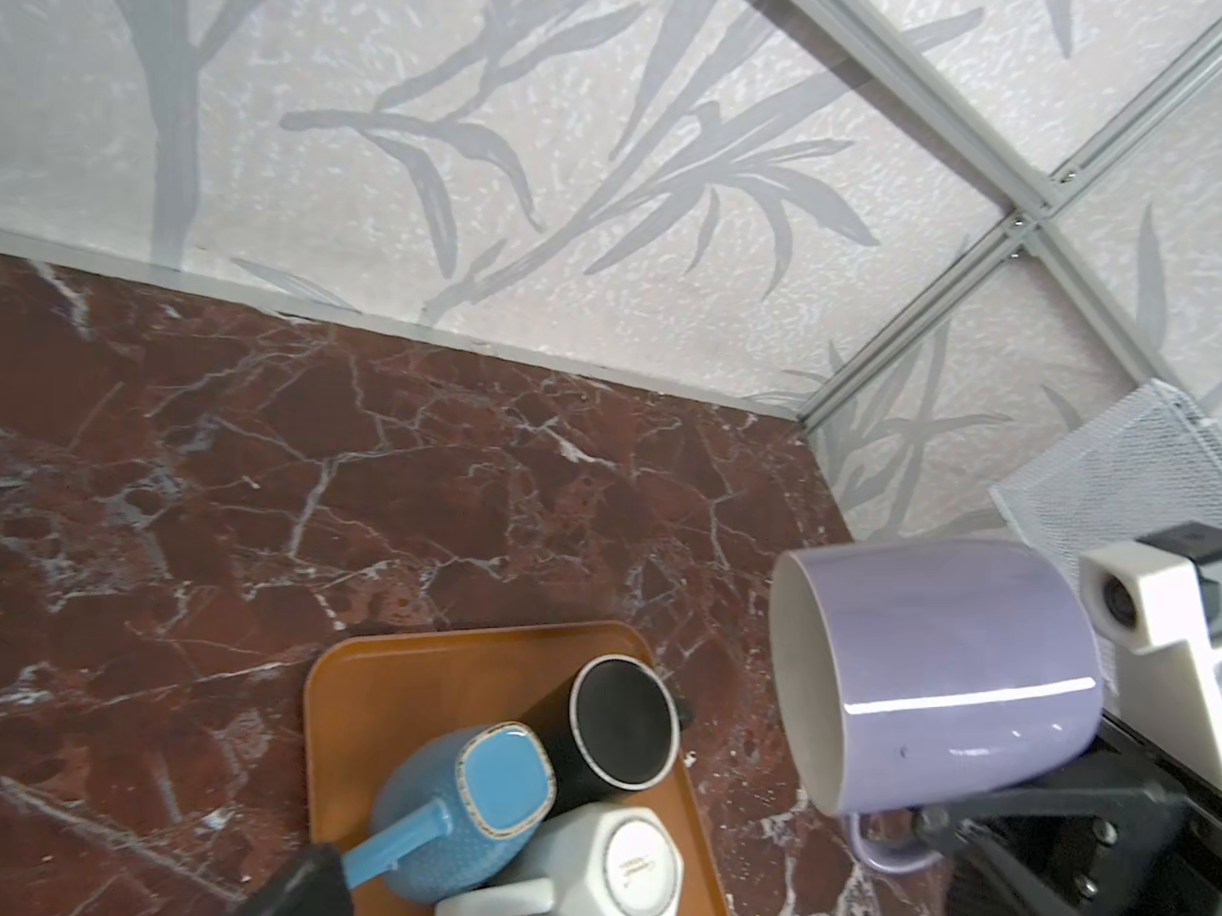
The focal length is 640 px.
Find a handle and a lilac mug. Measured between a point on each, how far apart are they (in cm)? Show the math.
Handle: at (473, 909), depth ≈ 33.4 cm
Lilac mug: at (932, 642), depth ≈ 20.3 cm
Offset across the image ≈ 24.0 cm
Depth offset = 33.4 − 20.3 = 13.1 cm
Straight-line distance = √(offset across the image² + depth offset²) = √(24.0² + 13.1²) = 27.3 cm
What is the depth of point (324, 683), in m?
0.398
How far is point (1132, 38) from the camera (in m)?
0.623
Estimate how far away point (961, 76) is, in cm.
59.8
